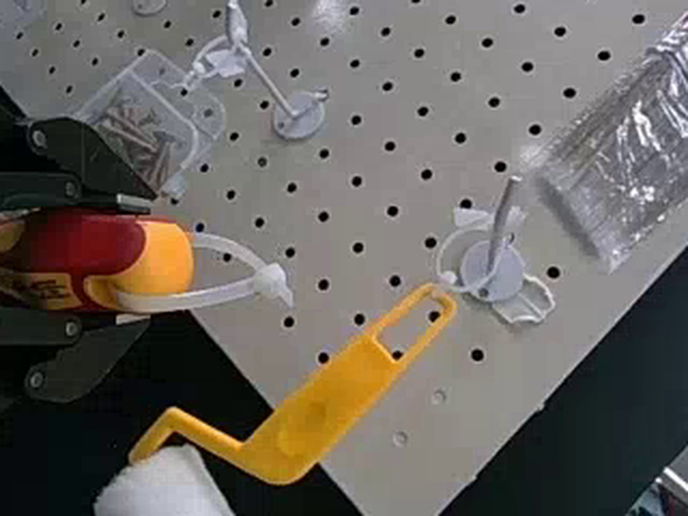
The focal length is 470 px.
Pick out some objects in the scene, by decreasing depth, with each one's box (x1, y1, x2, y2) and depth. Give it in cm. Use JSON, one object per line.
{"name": "metal pegboard hook", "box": [185, 0, 329, 140], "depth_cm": 29.5}
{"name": "metal pegboard hook", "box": [436, 176, 555, 325], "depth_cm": 22.4}
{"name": "clear plastic box", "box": [73, 52, 226, 198], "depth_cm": 21.2}

